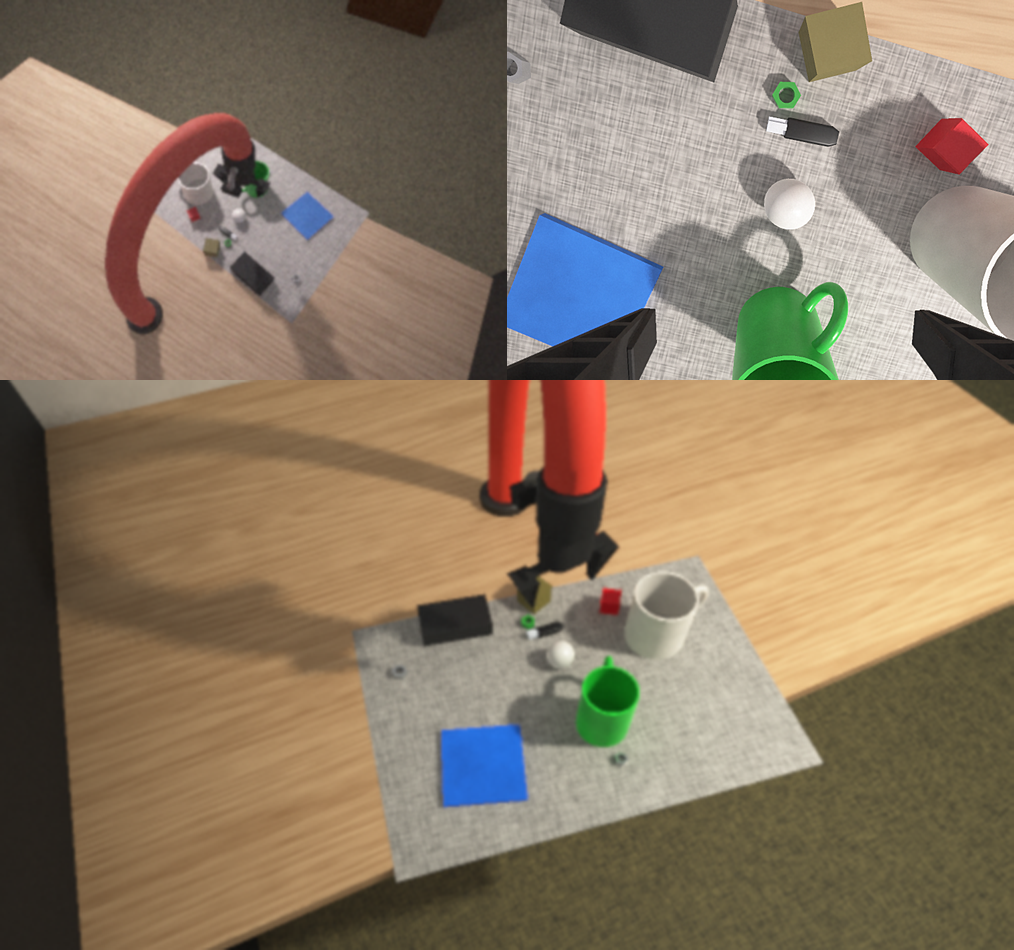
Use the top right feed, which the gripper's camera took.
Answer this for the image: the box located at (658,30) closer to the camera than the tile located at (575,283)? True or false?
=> true
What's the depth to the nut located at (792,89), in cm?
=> 25.7 cm
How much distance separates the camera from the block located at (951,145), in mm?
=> 246 mm
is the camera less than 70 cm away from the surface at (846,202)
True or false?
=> true
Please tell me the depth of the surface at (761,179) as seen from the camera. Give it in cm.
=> 28.0 cm
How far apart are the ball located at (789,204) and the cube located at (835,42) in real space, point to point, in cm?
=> 11.5 cm
